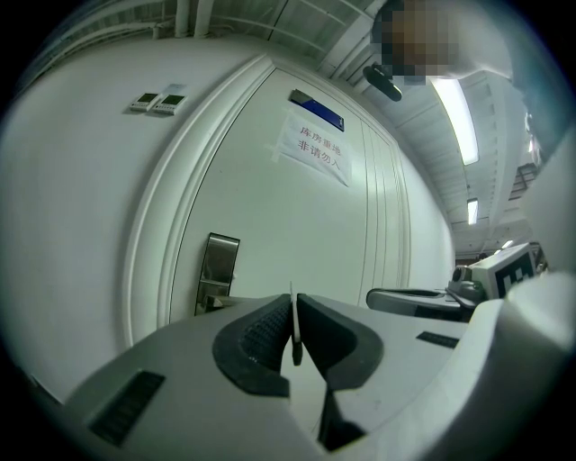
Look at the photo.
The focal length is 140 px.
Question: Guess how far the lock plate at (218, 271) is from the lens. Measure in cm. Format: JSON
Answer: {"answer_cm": 27.0}

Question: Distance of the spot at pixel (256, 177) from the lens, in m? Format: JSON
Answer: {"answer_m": 0.346}

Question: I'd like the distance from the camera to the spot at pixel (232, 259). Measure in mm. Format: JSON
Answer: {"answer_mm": 290}

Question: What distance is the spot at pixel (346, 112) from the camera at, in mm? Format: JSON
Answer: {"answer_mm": 610}

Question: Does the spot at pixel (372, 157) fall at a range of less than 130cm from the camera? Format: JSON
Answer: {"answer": true}

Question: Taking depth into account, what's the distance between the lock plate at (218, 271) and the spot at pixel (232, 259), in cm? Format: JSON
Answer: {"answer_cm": 4.1}

